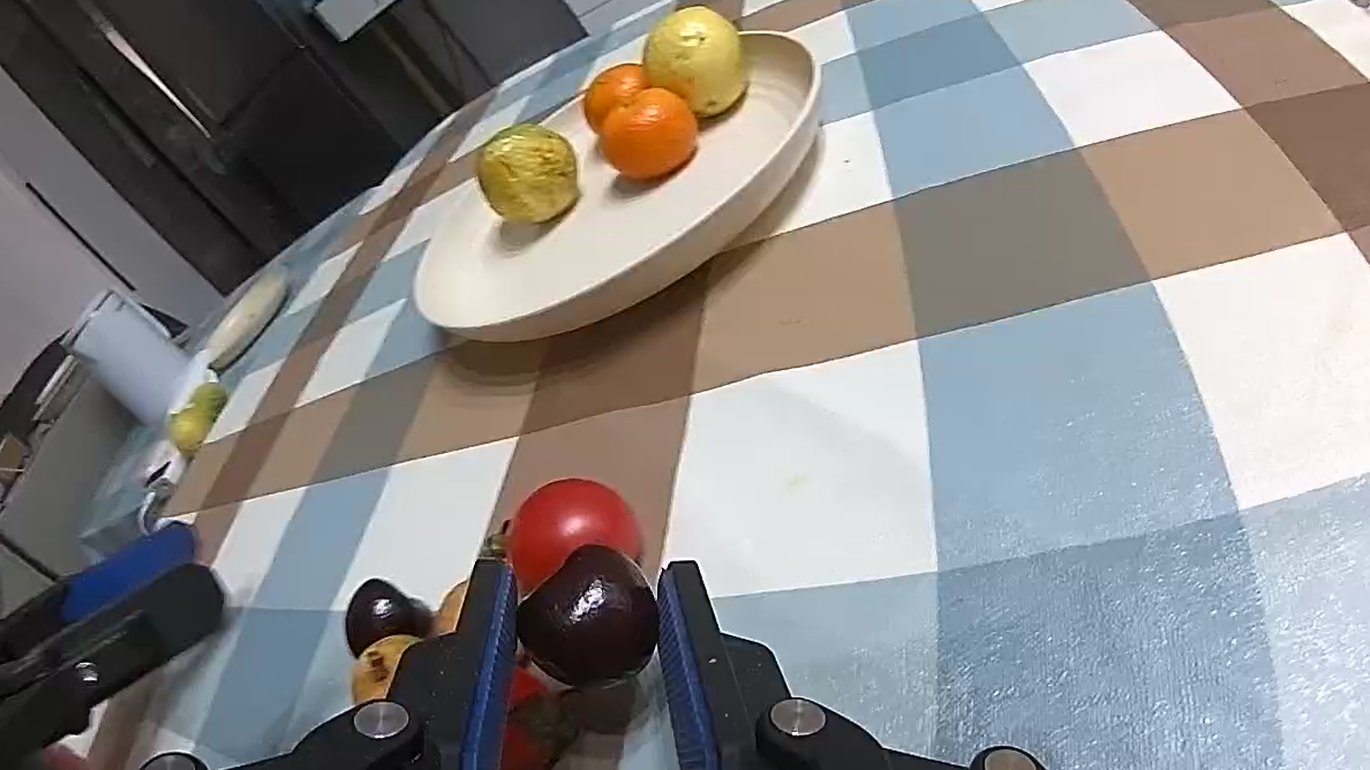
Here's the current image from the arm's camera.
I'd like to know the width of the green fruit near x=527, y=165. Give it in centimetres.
4cm wide.
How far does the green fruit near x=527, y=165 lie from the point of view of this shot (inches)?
12in.
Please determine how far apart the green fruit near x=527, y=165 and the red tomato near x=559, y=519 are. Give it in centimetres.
It comes to 19cm.
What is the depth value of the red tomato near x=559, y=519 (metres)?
I'd estimate 0.16m.
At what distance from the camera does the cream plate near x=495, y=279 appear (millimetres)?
The camera is 318mm from the cream plate near x=495, y=279.
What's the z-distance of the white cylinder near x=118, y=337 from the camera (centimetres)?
The white cylinder near x=118, y=337 sits about 99cm away.
